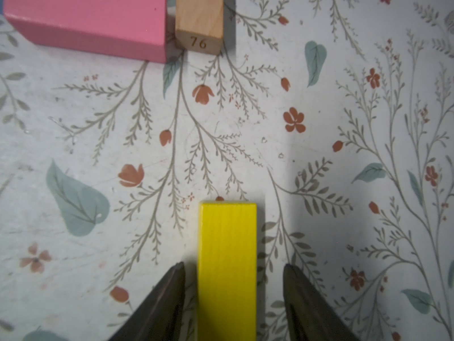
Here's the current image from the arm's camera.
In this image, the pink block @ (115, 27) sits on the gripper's left.
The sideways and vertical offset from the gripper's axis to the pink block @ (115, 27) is 56 mm to the left and 102 mm up.
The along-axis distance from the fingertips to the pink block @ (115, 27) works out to 41 mm.
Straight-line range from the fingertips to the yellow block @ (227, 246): 19 mm.
